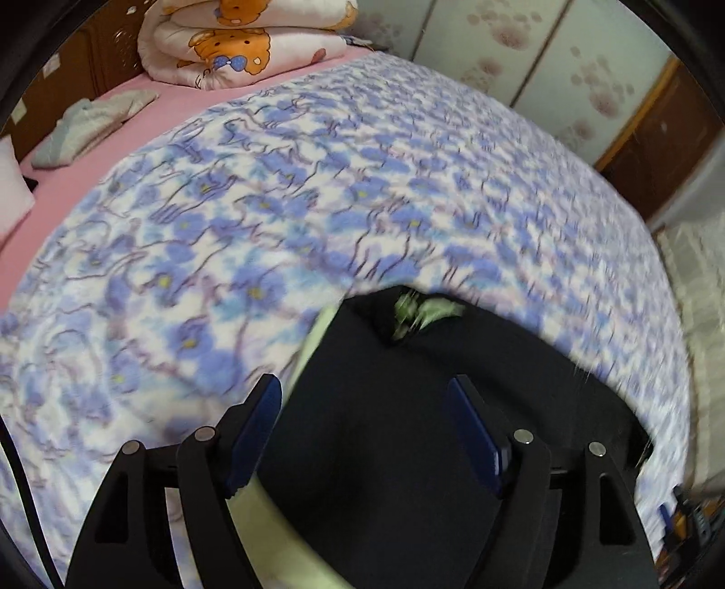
Q1. Can you tell if pixel (344, 429) is more than 10 cm away from the camera?
A1. Yes

Q2. What is the distance between the camera and pixel (385, 407)? (Unit: cm) Just the number.
A2. 21.9

Q3. Distance of pixel (139, 214) from the lens? (Unit: cm) Just the number.
A3. 24.8

Q4. If I'm looking through this camera, how far away is pixel (406, 335)? (Unit: cm) Just the number.
A4. 24.5

